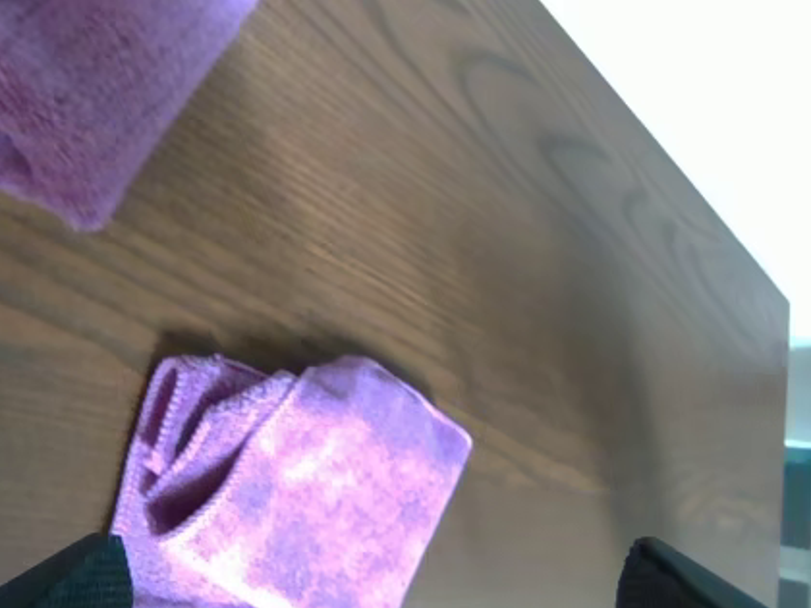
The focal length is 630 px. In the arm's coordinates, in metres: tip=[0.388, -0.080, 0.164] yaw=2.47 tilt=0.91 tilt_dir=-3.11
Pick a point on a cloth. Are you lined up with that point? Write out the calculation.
Cloth: pixel (292, 471)
Spot straight below the gripper: (15, 464)
Error right in the image ≈ 0.091 m
Error up in the image ≈ -0.005 m
Image right, in the arm's axes = (cos(yaw), sin(yaw)) = (cos(2.47), sin(2.47)) = (-0.783, 0.622)
Image up, in the arm's axes = (-sin(yaw), cos(yaw)) = (-0.622, -0.783)
Move = error right · image right + error up · image up = 0.091 · (-0.783, 0.622) + (-0.005) · (-0.622, -0.783) = (-0.068, 0.061) m
Target = tip + move = (0.388, -0.080) + (-0.068, 0.061) = (0.320, -0.019) m
Length of the move = √((-0.068)² + 0.061²) = 0.091 m
Lined up (within 0.02 m)? 0.091 ≥ 0.02, so no
